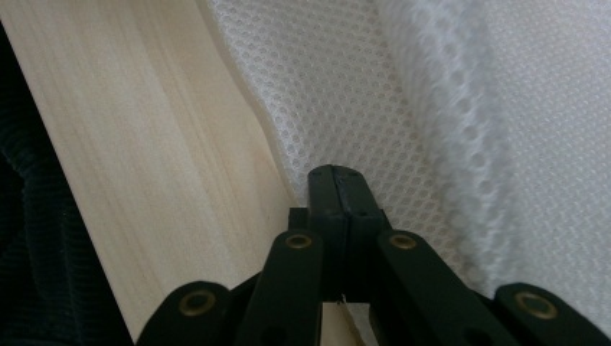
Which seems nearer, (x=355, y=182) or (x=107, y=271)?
(x=355, y=182)

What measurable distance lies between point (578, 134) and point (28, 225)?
0.705 ft

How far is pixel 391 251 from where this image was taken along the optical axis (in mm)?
61

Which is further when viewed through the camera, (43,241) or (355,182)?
(43,241)

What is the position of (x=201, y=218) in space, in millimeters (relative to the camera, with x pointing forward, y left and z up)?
(112, 37, -16)

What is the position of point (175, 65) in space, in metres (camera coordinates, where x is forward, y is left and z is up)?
(0.117, 0.049, 0.040)

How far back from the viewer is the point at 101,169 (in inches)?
4.46

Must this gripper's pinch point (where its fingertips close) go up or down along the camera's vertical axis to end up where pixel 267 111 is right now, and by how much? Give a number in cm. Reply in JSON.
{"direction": "up", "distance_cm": 2.9}

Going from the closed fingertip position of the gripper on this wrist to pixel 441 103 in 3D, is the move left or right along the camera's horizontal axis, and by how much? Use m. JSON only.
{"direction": "right", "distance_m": 0.039}

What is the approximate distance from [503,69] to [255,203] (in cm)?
10.5

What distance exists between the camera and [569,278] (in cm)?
10.2

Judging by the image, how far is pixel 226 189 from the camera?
4.46 inches

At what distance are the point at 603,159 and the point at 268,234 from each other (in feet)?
0.41

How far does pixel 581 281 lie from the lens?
0.10m

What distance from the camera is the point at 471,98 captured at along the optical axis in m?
0.11

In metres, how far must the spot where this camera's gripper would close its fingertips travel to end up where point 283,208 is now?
0.02

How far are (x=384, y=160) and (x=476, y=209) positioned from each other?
32 millimetres

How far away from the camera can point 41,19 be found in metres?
0.12

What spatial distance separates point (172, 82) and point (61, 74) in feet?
0.14

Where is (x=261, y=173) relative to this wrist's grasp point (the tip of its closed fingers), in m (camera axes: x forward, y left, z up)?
(0.001, 0.025, 0.006)

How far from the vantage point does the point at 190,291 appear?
0.06 meters

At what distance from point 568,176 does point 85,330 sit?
18.9 centimetres

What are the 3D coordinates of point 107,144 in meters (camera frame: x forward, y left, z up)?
(0.114, 0.072, 0.010)

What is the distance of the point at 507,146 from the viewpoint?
0.351 ft

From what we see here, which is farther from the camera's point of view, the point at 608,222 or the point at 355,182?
the point at 608,222
